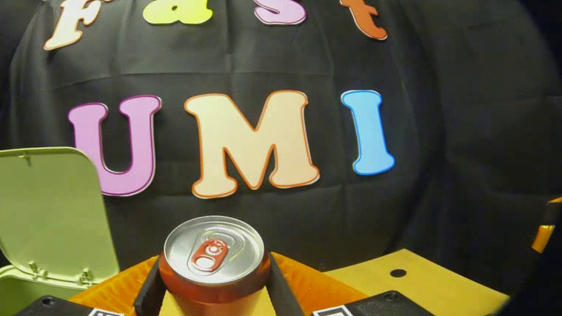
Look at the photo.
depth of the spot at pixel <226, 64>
Seen from the camera, the spot at pixel <226, 64> lies at a depth of 60.2 centimetres.
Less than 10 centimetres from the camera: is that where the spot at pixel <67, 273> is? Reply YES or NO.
NO.
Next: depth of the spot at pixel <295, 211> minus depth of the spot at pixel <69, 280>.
Relative to the spot at pixel <69, 280>, the spot at pixel <295, 211> is further back by 47.6 centimetres.
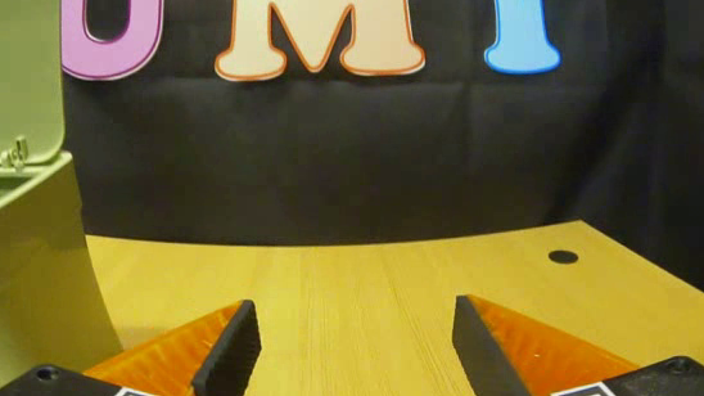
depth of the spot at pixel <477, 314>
Seen from the camera, the spot at pixel <477, 314> lies at a depth of 14.0 centimetres.
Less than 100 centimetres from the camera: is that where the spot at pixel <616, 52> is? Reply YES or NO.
YES.
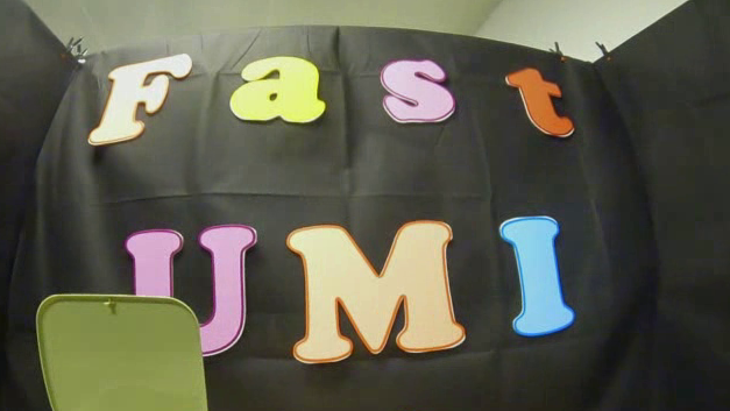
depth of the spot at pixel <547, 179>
Seen from the camera, the spot at pixel <547, 179> lies at a depth of 83.0 centimetres.
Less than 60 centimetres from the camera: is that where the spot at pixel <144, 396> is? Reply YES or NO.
YES.
